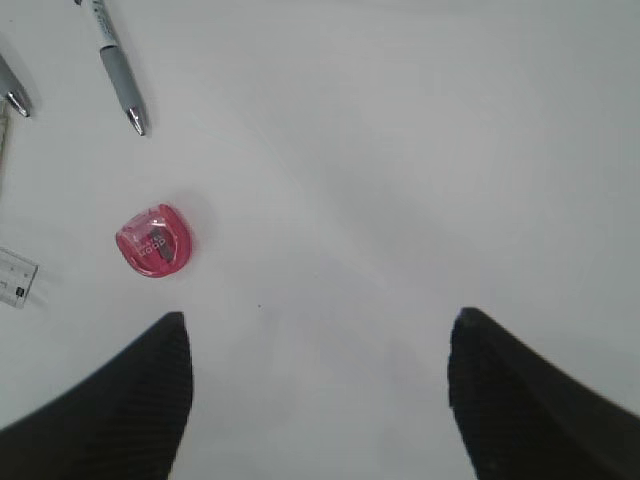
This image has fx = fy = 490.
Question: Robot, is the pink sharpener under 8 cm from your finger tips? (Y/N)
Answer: N

